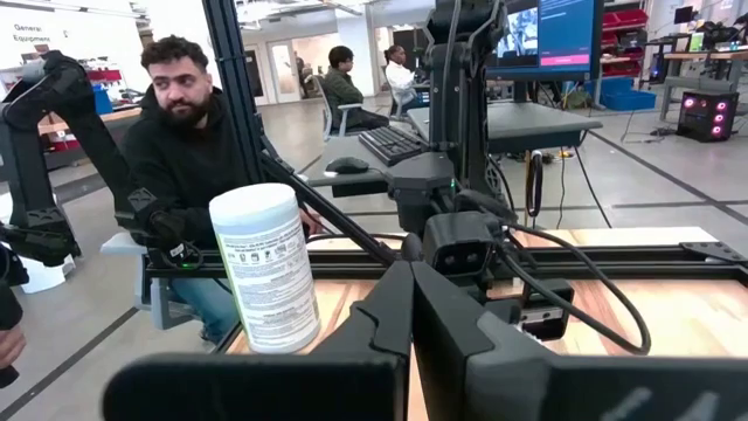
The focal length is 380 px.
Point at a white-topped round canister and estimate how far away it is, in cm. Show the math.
Position in the image: (268, 269)
Edge pixels: (229, 278), (309, 260)
Apparent size = √((309 - 229)² + (278 - 260)²) = 82 px
Real size ≈ 10.1 cm
Distance from the camera = focal length · real size / apparent size = 380 · 10.1 / 82 = 46.8 cm
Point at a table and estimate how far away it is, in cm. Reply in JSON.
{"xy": [672, 333], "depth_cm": 46.8}
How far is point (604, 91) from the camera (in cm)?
527.0
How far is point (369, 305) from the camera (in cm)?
7.6
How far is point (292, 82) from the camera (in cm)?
468.4
